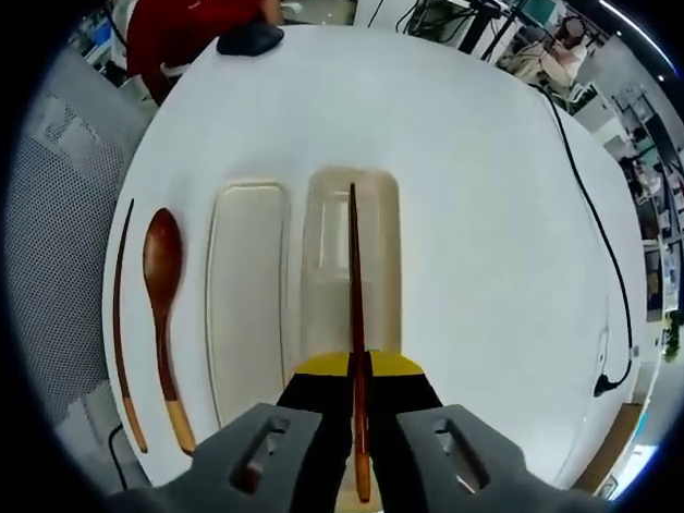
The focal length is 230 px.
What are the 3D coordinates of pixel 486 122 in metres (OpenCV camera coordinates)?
(0.154, -0.144, 0.181)

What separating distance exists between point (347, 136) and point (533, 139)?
246 mm

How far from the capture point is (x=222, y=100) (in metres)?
0.162

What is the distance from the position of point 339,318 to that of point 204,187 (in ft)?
0.434

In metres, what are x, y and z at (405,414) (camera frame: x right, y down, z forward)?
(0.020, 0.051, 0.060)

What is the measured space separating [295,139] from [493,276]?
0.182 metres

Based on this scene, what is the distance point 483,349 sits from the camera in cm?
13.5

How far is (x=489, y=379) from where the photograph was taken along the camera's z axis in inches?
5.14

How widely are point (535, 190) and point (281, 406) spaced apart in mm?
273

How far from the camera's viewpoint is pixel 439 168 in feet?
0.527

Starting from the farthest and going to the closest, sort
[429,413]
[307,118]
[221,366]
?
[307,118] > [221,366] > [429,413]

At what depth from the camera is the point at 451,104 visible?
0.181m

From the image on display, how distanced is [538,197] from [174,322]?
337mm

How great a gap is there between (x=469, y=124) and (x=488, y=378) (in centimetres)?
23.0

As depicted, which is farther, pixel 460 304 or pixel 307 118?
pixel 307 118

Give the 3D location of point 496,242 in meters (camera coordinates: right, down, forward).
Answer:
(0.121, -0.010, 0.152)

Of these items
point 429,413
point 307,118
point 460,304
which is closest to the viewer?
point 429,413

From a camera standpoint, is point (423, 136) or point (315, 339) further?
point (423, 136)

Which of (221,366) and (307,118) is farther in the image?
(307,118)

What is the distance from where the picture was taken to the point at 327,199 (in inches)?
5.79

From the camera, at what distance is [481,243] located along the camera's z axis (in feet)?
0.495

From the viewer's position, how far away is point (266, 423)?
0.182 feet

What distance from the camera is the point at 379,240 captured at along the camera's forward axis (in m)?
0.139
